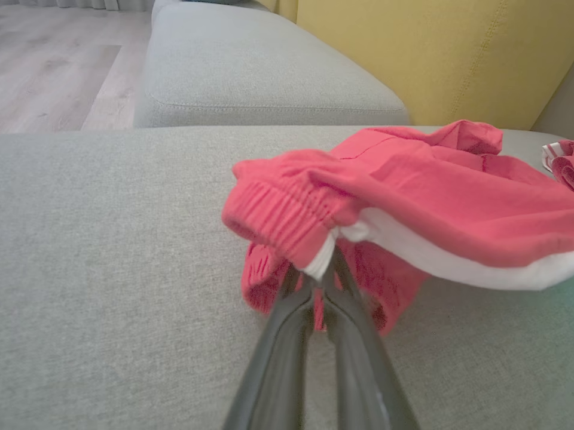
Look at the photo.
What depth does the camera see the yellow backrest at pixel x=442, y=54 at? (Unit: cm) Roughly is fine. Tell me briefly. Looks like 59 cm.
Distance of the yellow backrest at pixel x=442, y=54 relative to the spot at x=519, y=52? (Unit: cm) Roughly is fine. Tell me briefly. It's about 14 cm.
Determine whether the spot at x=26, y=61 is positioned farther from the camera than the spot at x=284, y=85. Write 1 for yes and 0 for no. 1
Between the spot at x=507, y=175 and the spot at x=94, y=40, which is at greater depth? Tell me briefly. The spot at x=94, y=40 is the more distant one.
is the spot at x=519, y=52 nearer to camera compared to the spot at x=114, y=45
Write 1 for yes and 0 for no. 1
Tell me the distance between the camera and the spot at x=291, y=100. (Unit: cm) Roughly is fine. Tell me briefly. It's 55 cm away.
